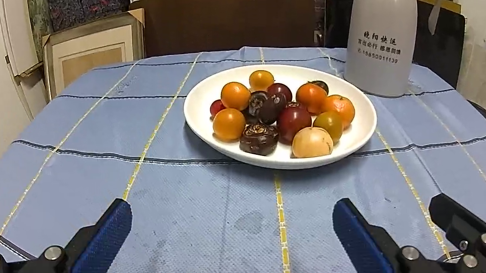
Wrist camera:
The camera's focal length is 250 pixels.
Prompt: To shift the view from the white jug toward the orange fruit near (234, 96), should the camera pan right or left?
A: right
B: left
Response: B: left

Prompt: With the camera looking straight north, which compass direction, east or west, leads from the orange fruit near (234, 96) toward the white jug?
A: east
B: west
Response: A: east

